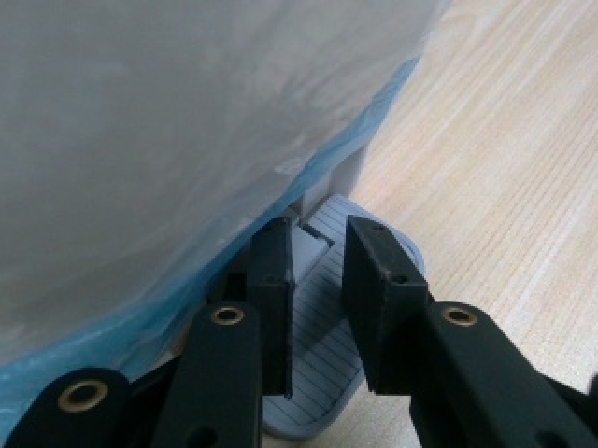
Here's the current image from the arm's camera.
what is distance between point (255, 239) and point (421, 361)
Use centimeters.
around 4.2 cm

Say how far the ribbed grey pedal @ (320, 374) is from point (307, 308). Use centimeters.
around 1.8 cm

I'd like to know which is nearer the camera: point (417, 215) or the ribbed grey pedal @ (320, 374).
the ribbed grey pedal @ (320, 374)

Relative to point (421, 361), how far back does point (307, 308) sit? Use centimeters.
around 3.9 cm

Give the depth of point (255, 239) relative to the camera. Use centimeters.
around 8.9 cm

Under 9 cm from the camera, point (559, 43)?
no

